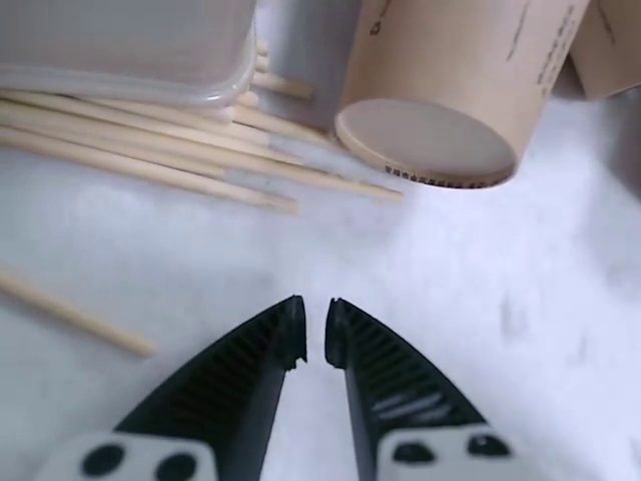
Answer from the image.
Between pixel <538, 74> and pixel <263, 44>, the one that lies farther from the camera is pixel <263, 44>.
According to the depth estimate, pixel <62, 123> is 13.1cm from the camera.
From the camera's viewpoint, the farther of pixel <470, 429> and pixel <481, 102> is pixel <481, 102>.
